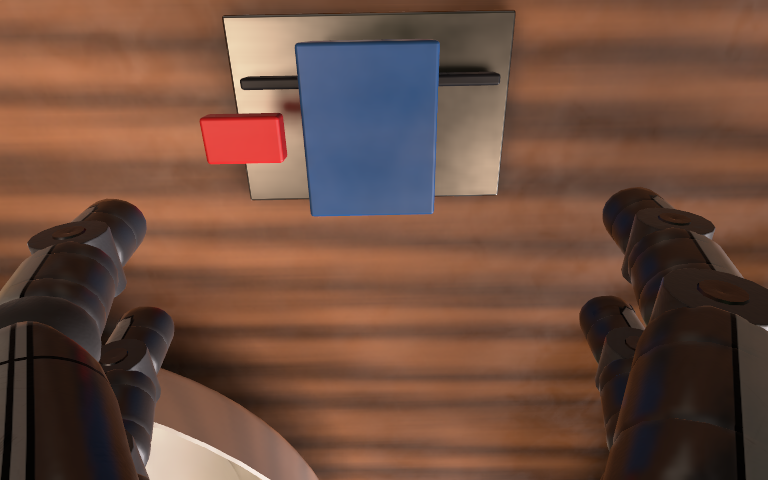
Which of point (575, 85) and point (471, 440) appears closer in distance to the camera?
point (575, 85)

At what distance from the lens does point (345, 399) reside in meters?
0.41

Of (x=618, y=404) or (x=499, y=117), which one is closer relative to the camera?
(x=618, y=404)

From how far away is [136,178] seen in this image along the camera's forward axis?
0.32m

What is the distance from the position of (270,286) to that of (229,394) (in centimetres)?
12.9

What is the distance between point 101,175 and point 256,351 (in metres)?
0.19

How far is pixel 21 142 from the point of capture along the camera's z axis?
0.31 meters

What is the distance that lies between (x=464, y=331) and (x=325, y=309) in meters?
0.12

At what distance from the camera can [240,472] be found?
44.3cm

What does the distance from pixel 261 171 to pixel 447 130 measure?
13.2 centimetres

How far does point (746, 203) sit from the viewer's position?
33.3cm

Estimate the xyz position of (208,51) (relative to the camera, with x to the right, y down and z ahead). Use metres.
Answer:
(-0.114, -0.123, 0.283)

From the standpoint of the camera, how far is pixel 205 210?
1.084 ft

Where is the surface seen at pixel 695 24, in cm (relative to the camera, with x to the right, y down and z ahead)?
(20.0, -13.8, 27.9)

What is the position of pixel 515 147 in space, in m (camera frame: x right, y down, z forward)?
(0.094, -0.066, 0.312)

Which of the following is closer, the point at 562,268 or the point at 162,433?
the point at 562,268

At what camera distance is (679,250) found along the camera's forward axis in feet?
0.29

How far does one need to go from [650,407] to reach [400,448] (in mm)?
435

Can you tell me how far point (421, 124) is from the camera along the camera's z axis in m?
0.22

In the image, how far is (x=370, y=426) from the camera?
16.94 inches

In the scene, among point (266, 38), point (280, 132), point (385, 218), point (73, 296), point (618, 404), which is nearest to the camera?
point (73, 296)

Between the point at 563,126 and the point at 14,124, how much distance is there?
0.38 metres

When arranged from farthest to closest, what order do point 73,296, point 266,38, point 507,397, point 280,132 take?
1. point 507,397
2. point 266,38
3. point 280,132
4. point 73,296
